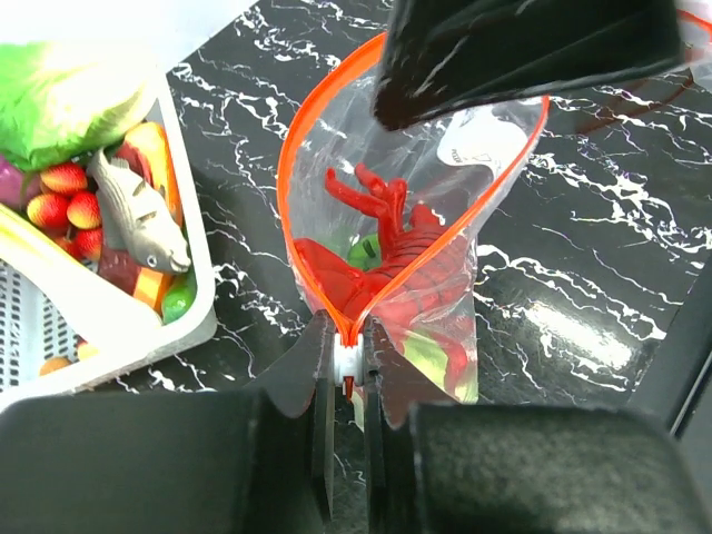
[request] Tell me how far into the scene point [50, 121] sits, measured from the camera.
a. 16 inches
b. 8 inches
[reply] a
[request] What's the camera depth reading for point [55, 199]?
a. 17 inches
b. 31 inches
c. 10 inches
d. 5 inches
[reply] a
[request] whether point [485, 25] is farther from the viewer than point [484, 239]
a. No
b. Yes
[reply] a
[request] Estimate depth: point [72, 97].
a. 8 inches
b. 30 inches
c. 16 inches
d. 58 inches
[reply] c
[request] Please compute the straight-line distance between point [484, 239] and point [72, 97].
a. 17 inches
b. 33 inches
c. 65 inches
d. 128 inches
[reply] a
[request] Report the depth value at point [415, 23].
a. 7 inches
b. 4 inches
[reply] b
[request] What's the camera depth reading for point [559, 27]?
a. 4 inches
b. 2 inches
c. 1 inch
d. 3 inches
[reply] a
